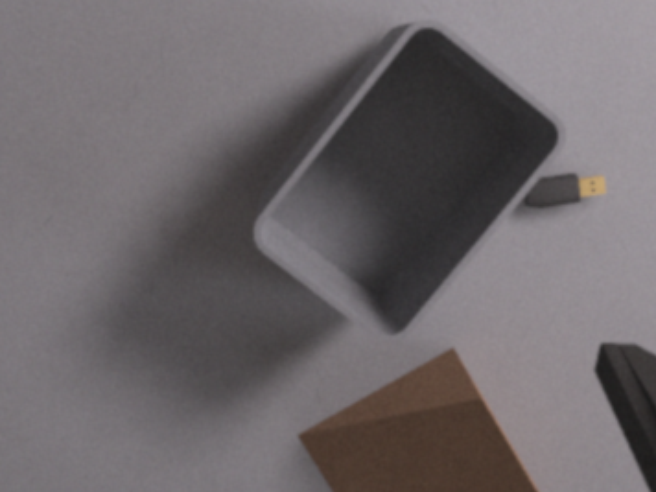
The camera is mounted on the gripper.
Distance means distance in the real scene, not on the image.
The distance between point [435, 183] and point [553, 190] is 2.1 inches.
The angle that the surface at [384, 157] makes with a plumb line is 90°.
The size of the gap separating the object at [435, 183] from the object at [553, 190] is 0.6 inches.
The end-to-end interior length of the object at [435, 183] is 4.3 inches.
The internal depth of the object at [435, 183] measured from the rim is 2.7 inches.
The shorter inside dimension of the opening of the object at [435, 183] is 2.8 inches.
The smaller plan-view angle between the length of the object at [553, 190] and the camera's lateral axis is 8°.
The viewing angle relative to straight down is 12°.
